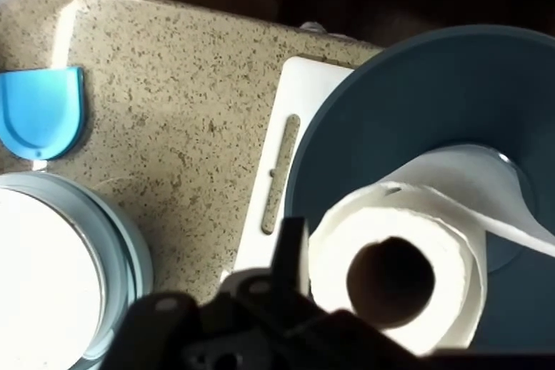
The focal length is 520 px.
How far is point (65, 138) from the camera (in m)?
0.578
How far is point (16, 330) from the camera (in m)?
0.470
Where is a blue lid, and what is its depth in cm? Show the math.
Pixel: (38, 96)
Opposite edges: (36, 70), (41, 159)
Span in pixels = sqrt((41 - 36)^2 + (159 - 70)^2) = 89 px
Physical span: about 10.1 cm
Distance = focal length * physical span / span in pixels = 520 * 10.1 / 89 = 59.0 cm
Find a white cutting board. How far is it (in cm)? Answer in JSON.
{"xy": [311, 78], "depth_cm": 54.0}
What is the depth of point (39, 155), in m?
0.583
